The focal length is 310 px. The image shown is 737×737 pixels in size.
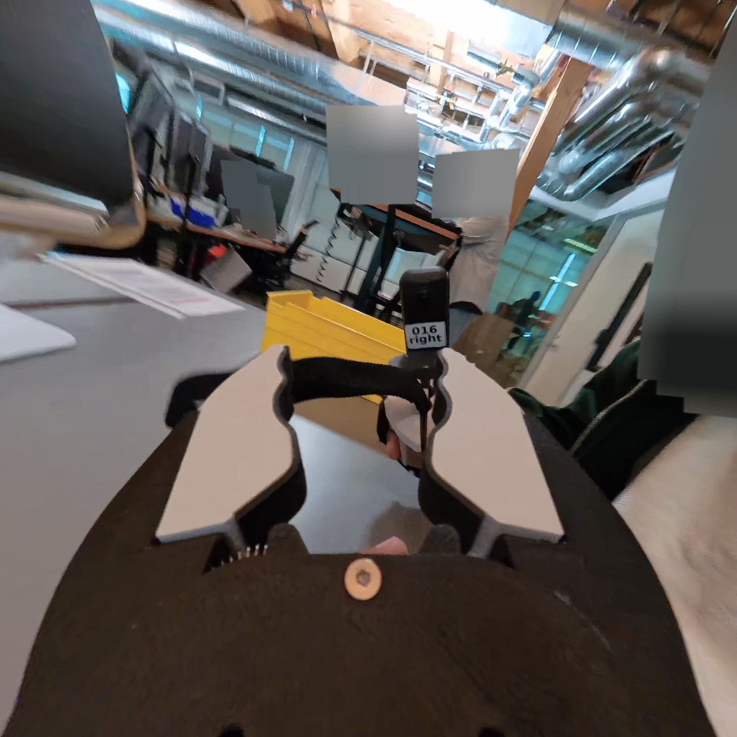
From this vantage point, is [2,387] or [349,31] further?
[349,31]

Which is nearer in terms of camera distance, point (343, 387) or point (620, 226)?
point (343, 387)

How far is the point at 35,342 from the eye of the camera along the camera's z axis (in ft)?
1.03

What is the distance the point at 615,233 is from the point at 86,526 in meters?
4.51

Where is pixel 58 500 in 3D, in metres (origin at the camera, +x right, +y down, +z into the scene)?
(-0.190, 0.081, 0.190)

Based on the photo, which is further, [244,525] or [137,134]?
[137,134]

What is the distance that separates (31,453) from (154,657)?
26.3 cm

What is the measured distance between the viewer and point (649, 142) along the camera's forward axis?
2.48 m

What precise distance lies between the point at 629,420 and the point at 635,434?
14mm

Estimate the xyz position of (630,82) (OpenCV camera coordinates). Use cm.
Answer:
(155.2, -169.3, 183.2)

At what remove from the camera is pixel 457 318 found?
2.19 m

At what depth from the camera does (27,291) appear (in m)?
0.41

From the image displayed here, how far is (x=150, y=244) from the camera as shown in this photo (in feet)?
7.78

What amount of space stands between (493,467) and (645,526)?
291 mm

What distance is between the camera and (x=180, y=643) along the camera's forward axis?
0.04 meters

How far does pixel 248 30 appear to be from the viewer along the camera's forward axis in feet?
12.62

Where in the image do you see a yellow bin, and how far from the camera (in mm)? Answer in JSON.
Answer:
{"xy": [331, 331], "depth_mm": 481}

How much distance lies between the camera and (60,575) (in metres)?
0.16

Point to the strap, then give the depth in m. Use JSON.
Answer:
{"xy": [343, 379], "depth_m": 0.142}
